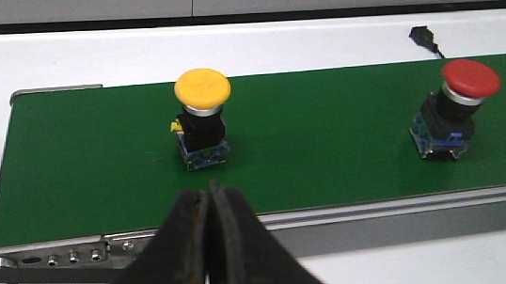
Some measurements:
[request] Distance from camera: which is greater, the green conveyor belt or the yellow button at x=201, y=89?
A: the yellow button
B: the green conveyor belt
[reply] B
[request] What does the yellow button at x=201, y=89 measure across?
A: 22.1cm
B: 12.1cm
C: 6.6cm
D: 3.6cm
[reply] D
